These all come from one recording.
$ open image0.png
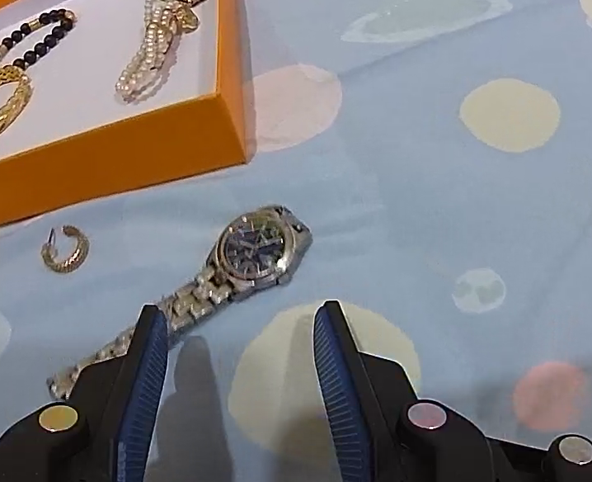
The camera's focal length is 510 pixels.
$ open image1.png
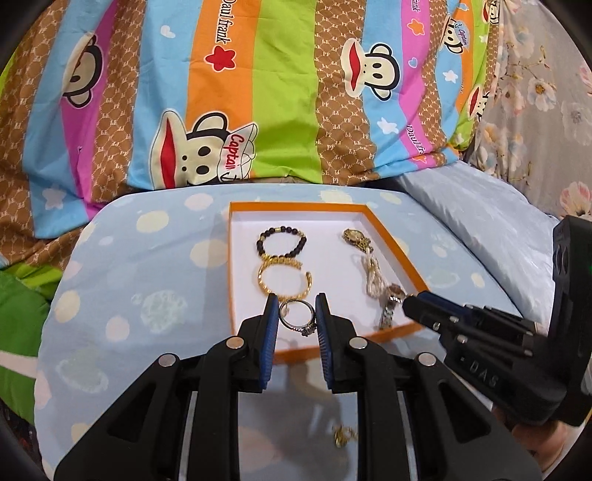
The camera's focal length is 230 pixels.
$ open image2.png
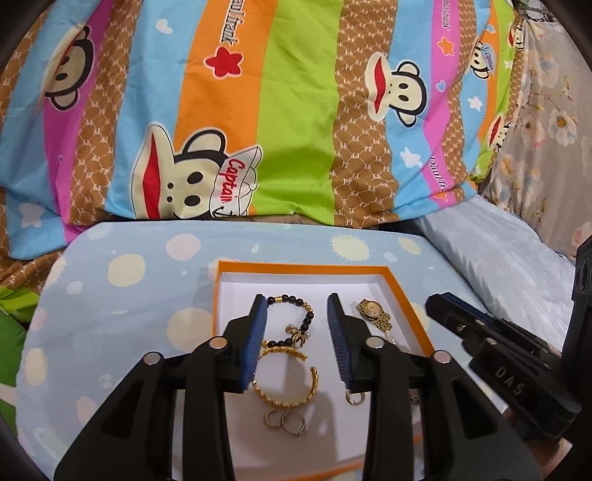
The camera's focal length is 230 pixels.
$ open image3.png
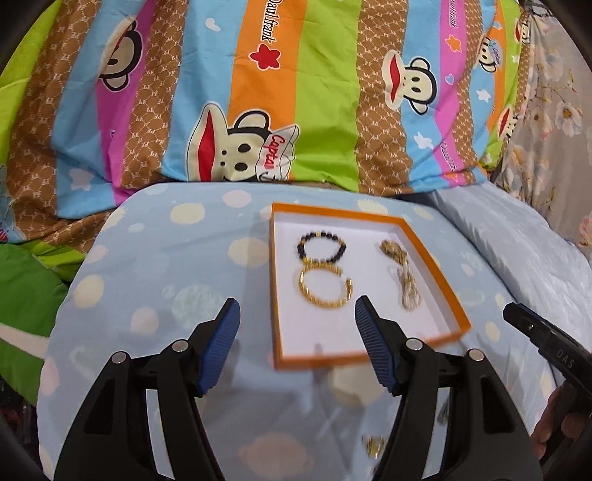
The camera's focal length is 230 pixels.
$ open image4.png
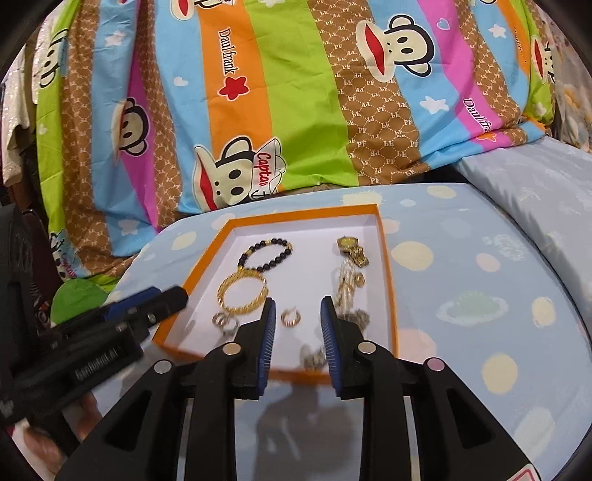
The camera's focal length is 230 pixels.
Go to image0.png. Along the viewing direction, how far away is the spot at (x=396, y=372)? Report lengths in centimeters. Judging by eye, the spot at (x=396, y=372) is 9.5 cm from the camera.
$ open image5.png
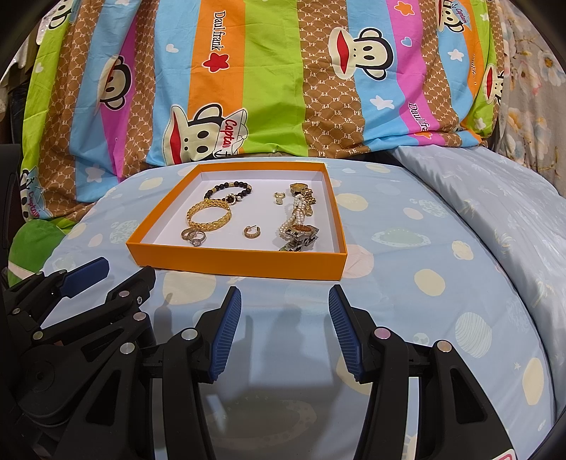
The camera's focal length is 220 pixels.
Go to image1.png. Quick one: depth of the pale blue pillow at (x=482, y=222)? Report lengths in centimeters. Judging by eye, the pale blue pillow at (x=482, y=222) is 39.1 cm from the camera.
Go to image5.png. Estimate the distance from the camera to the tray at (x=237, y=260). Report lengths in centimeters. Looking through the camera, the tray at (x=237, y=260) is about 17.7 cm away.
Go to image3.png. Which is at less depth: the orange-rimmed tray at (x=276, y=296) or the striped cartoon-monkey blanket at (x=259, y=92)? Checking the orange-rimmed tray at (x=276, y=296) against the striped cartoon-monkey blanket at (x=259, y=92), the one with less depth is the orange-rimmed tray.
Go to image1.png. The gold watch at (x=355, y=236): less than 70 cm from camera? yep
